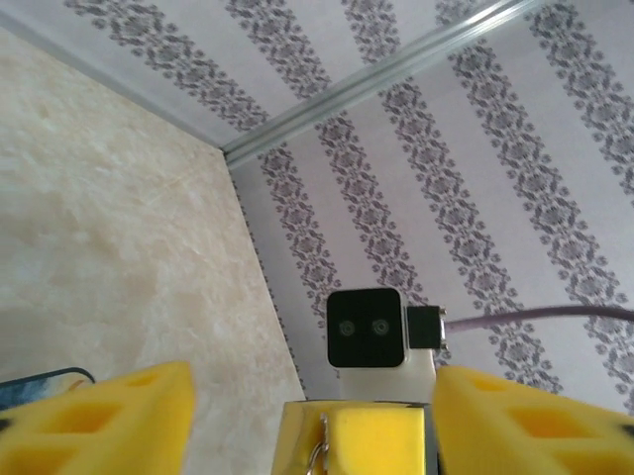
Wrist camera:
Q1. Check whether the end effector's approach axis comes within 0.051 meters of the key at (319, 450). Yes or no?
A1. Yes

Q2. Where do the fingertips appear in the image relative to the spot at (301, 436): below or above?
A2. Above

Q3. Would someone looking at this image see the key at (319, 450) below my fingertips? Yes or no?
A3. Yes

